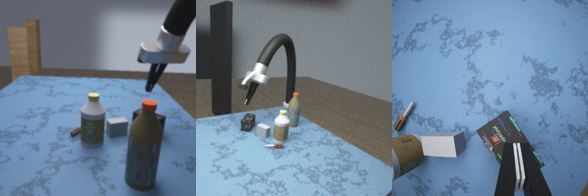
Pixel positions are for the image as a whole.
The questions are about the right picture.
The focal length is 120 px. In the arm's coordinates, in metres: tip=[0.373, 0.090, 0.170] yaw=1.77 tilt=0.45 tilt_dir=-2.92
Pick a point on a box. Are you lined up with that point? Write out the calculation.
Box: pixel (503, 134)
Going straight down, the gripper lands at: (509, 133)
Offset right in the image ≈ -0.008 m
Offset up in the image ≈ -0.001 m
Image right, in the arm's axes = (cos(yaw), sin(yaw)) = (cos(1.77), sin(1.77)) = (-0.198, 0.980)
Image up, in the arm's axes = (-sin(yaw), cos(yaw)) = (-0.980, -0.198)
Move = offset right * image right + offset up * image up = -0.008 * (-0.198, 0.980) + (-0.001) * (-0.980, -0.198) = (0.003, -0.008) m
New position = tip + move = (0.373, 0.090) + (0.003, -0.008) = (0.376, 0.082) m
Distance to move = sqrt(0.003^2 + (-0.008)^2) = 0.009 m
Lined up (within 0.02 m)? 0.009 < 0.02, so yes
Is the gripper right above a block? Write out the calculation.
Block: pixel (443, 144)
Going straight down, the gripper lands at: (509, 133)
Offset right in the image ≈ -0.096 m
Offset up in the image ≈ -0.022 m
Image right, in the arm's axes = (cos(yaw), sin(yaw)) = (cos(1.77), sin(1.77)) = (-0.198, 0.980)
Image up, in the arm's axes = (-sin(yaw), cos(yaw)) = (-0.980, -0.198)
Move = offset right * image right + offset up * image up = -0.096 * (-0.198, 0.980) + (-0.022) * (-0.980, -0.198) = (0.041, -0.090) m
New position = tip + move = (0.373, 0.090) + (0.041, -0.090) = (0.414, 0.000) m
Distance to move = sqrt(0.041^2 + (-0.090)^2) = 0.099 m
Lined up (within 0.02 m)? 0.099 >= 0.02, so no
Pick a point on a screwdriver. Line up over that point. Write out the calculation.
Screwdriver: pixel (403, 118)
Going straight down, the gripper lands at: (509, 133)
Offset right in the image ≈ -0.218 m
Offset up in the image ≈ 0.007 m
Image right, in the arm's axes = (cos(yaw), sin(yaw)) = (cos(1.77), sin(1.77)) = (-0.198, 0.980)
Image up, in the arm's axes = (-sin(yaw), cos(yaw)) = (-0.980, -0.198)
Move = offset right * image right + offset up * image up = -0.218 * (-0.198, 0.980) + 0.007 * (-0.980, -0.198) = (0.036, -0.215) m
New position = tip + move = (0.373, 0.090) + (0.036, -0.215) = (0.409, -0.125) m
Distance to move = sqrt(0.036^2 + (-0.215)^2) = 0.218 m
Lined up to begin with (within 0.02 m)? 0.218 >= 0.02, so no
